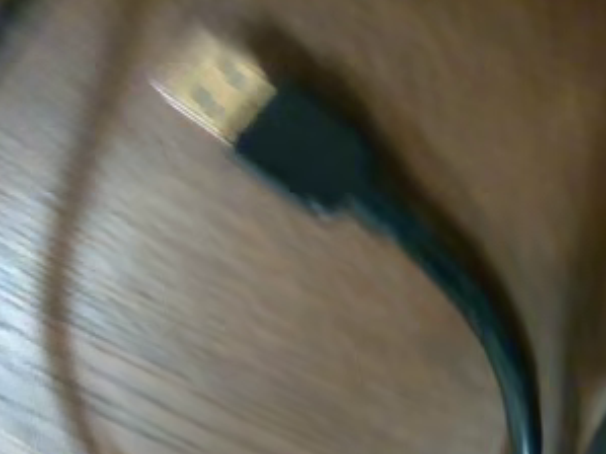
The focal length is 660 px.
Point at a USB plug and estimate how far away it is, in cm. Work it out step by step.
Position in the image: (266, 116)
Endpoints: (177, 50), (363, 194)
Apparent size = √((363 - 177)² + (194 - 50)²) = 235 px
Actual size ≈ 3.9 cm
Distance = focal length × actual size / apparent size = 660 × 3.9 / 235 = 11.0 cm
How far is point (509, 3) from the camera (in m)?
0.091
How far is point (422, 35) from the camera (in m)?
0.096
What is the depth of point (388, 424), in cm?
12.5
